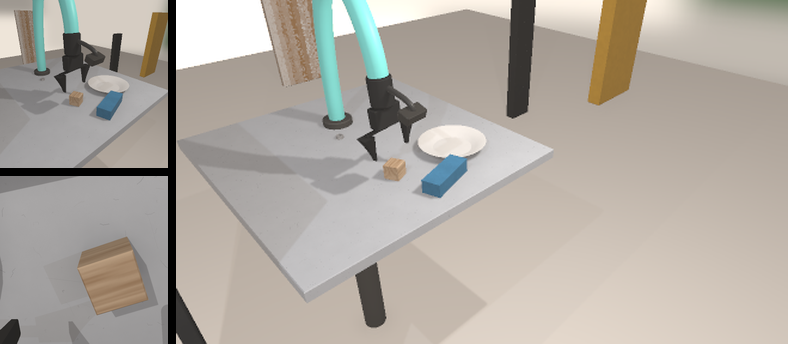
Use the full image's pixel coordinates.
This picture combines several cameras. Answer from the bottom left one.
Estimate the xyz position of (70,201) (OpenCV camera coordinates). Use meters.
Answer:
(-0.011, -0.048, 0.176)

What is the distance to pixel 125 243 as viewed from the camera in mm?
165

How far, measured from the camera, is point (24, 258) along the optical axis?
19.7 cm

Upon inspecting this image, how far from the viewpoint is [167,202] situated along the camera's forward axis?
0.170 metres

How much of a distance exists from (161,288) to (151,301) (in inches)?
0.62

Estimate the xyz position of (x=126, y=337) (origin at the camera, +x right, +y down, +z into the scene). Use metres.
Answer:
(0.043, 0.079, 0.217)

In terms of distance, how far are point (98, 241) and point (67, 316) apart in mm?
82

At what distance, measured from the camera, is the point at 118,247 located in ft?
0.527

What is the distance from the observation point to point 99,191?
17.2 centimetres

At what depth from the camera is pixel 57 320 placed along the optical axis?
21.7cm

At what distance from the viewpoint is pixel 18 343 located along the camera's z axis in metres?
0.230

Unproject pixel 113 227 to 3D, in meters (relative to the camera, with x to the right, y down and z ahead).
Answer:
(0.025, -0.027, 0.181)

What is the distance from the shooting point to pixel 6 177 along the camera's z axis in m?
0.175

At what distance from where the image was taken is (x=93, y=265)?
0.491 feet

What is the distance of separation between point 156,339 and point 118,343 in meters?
0.040
